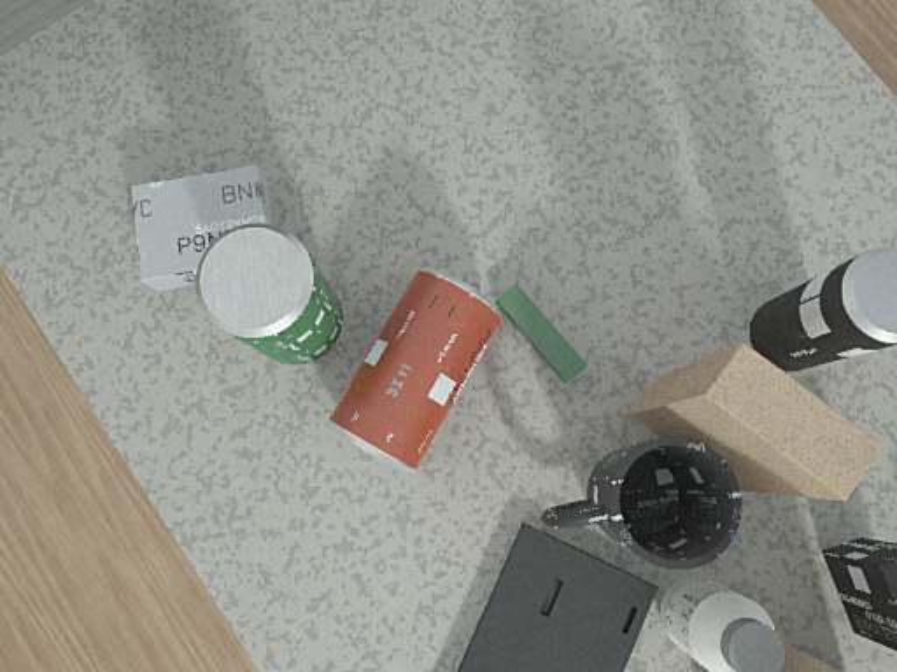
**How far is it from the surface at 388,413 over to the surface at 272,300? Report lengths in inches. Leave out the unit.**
4.0

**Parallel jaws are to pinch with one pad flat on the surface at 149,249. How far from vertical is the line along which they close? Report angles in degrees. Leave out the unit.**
0

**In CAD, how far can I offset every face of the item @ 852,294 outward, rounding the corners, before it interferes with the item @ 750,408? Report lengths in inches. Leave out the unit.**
2.1

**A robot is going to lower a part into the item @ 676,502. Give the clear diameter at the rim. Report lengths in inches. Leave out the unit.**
2.5

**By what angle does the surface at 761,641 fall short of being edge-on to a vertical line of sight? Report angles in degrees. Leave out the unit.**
90

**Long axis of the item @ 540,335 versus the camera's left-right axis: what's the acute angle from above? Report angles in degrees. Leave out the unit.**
50

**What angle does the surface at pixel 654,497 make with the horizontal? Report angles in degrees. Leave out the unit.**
0

